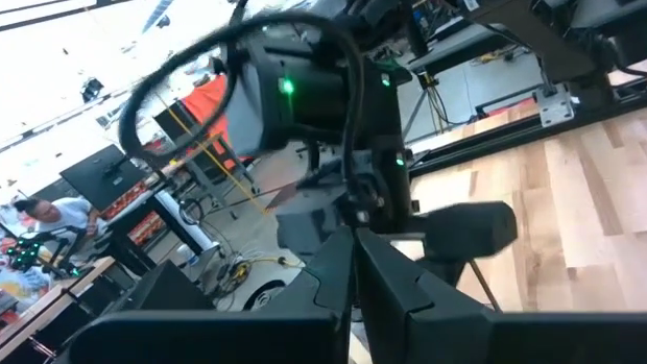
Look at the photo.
- Which object, the spot at pixel <568, 250> or the spot at pixel <460, 235>, has more distance to the camera?
- the spot at pixel <568, 250>
- Estimate the camera's range to the spot at pixel <51, 299>. Use metres.
- about 2.250 meters
- What depth would a depth sensor at the camera report for the spot at pixel <559, 296>? Use metres.
- about 0.377 meters
- For this image, determine the depth of the spot at pixel <517, 287>. Use metres.
- about 0.416 meters
- For this image, determine the depth of the spot at pixel <530, 188>. Use metres.
- about 0.548 meters
- Work out how far the spot at pixel <517, 287> is from the spot at pixel <530, 188>. Use metres.
- about 0.203 meters
